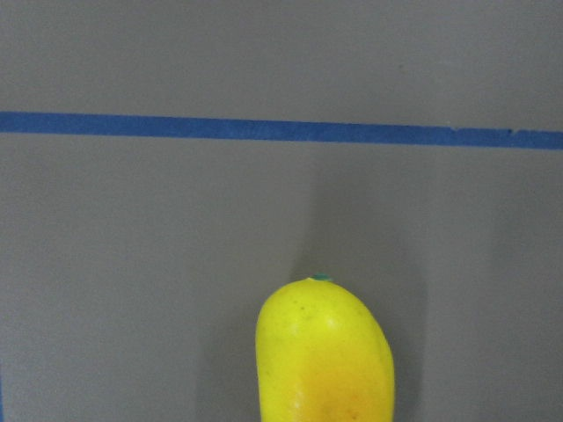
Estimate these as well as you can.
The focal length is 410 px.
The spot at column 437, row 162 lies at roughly 0.211 metres from the camera.
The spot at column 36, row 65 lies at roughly 0.190 metres from the camera.
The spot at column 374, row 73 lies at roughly 0.203 metres from the camera.
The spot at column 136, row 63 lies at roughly 0.194 metres from the camera.
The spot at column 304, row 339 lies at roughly 0.162 metres from the camera.
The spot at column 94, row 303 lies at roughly 0.205 metres from the camera.
